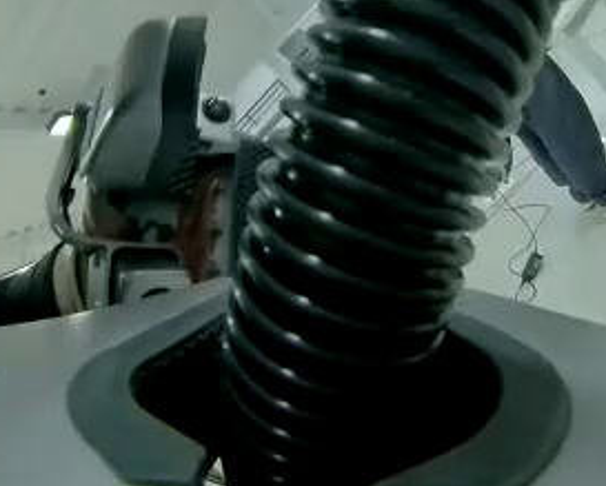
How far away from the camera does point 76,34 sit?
1.864 metres

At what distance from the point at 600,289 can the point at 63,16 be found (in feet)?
10.537

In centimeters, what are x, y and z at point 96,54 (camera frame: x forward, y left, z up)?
(218.9, 171.9, 137.8)

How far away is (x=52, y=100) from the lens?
2262mm

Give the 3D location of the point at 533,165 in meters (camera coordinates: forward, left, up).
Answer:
(1.904, -1.502, 0.403)

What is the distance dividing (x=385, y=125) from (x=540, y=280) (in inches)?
64.48

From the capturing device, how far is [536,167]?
1.868m

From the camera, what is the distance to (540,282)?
1.322 m

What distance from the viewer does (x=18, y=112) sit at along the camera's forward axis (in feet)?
6.798

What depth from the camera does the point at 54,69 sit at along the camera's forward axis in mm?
1999

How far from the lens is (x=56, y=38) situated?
176.9cm

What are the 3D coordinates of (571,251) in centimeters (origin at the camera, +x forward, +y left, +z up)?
(124.9, -111.8, -12.1)

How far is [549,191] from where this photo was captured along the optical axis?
5.318ft

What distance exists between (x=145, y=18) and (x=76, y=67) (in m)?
0.702

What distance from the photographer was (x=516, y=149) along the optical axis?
223.0 cm
